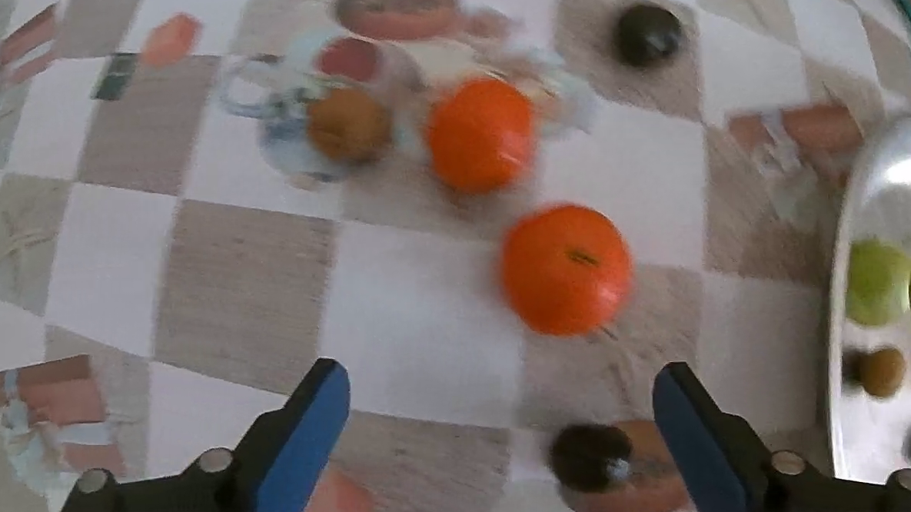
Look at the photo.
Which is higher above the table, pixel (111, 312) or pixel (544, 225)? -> Pixel (544, 225) is higher.
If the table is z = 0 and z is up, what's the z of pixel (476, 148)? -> Its height is 1.1in.
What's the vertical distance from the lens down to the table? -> The camera is at 6.1in.
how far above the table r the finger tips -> I'd estimate 0.8in.
